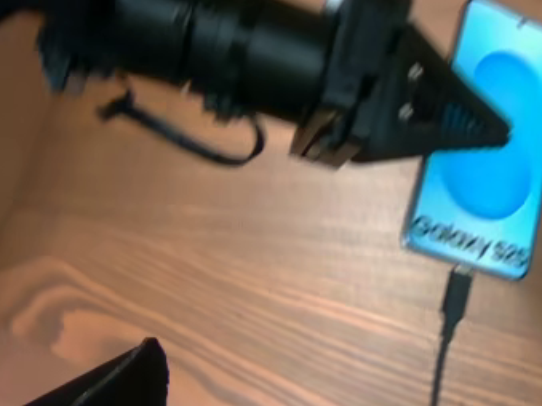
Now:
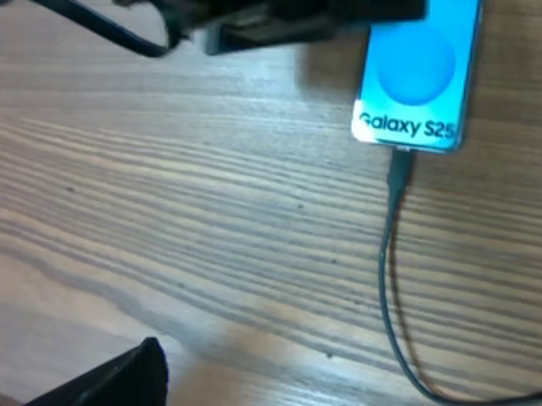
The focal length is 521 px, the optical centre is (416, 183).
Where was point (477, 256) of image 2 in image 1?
out of view
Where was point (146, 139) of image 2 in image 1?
[306, 279]
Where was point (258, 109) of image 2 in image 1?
[403, 262]
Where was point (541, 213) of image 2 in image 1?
out of view
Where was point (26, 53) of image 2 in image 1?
[222, 202]
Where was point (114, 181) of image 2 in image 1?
[275, 311]
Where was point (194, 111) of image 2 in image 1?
[349, 258]
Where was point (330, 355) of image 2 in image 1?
out of view
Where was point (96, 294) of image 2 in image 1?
out of view
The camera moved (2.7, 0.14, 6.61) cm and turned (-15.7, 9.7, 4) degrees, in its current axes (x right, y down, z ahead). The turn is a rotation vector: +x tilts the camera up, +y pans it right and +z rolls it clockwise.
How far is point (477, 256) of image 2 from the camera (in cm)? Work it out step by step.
Same point in image 1: out of view, so can't triangulate
Depth ~ 31.4 cm
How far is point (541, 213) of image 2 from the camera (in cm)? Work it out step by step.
Same point in image 1: out of view, so can't triangulate
Depth ~ 30.4 cm
